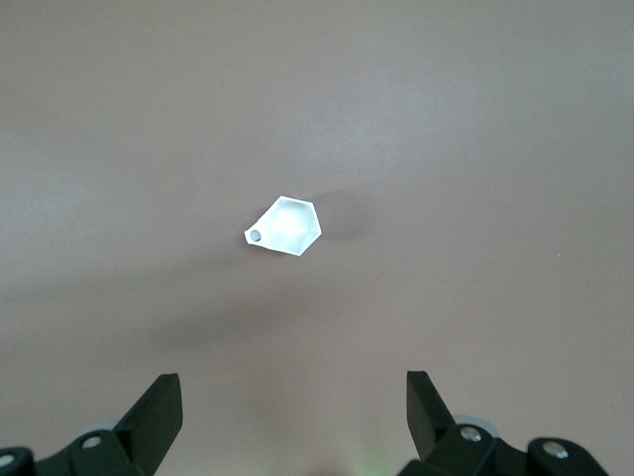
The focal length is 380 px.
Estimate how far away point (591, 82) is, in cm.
59.6
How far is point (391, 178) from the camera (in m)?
0.62
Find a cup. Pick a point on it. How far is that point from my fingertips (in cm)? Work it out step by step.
Where the fingertips would meet: at (294, 379), depth ≈ 16.4 cm
Cup: at (286, 226), depth ≈ 62.9 cm
Ahead = object depth - fingertip depth = 62.9 - 16.4 = 46.5 cm
Right of the fingertips ≈ -4.3 cm
Down from the fingertips ≈ -8.1 cm
Straight-line distance = sqrt(ahead^2 + right^2 + down^2) = sqrt(46.5^2 + (-4.3)^2 + (-8.1)^2) = 47.4 cm
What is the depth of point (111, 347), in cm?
66.8
